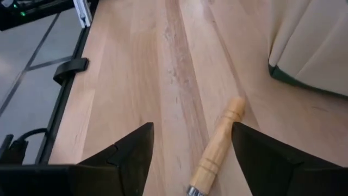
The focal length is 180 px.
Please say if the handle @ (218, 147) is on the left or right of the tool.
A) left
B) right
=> B
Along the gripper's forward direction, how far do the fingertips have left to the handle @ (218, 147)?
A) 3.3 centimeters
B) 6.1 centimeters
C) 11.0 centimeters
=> A
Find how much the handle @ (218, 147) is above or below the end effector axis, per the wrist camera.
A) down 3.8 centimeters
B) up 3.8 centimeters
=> A
